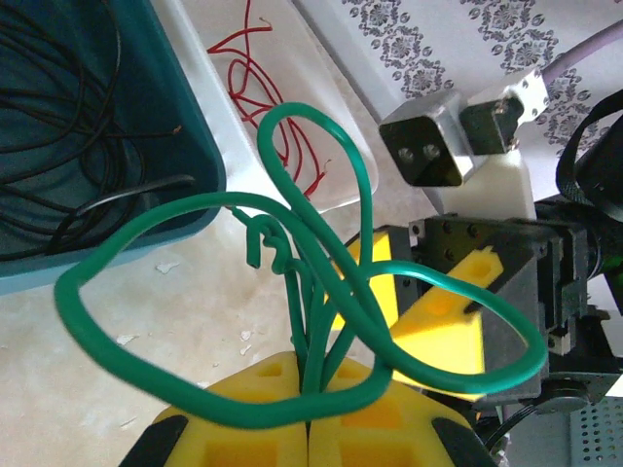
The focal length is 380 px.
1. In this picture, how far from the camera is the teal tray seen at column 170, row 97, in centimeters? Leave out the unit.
23.7
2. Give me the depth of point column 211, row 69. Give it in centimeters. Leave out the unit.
25.6
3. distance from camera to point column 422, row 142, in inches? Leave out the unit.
7.0
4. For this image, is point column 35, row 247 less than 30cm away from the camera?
yes
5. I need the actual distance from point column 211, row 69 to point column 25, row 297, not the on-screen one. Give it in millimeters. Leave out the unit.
175
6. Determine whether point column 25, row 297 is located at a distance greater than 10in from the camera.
no
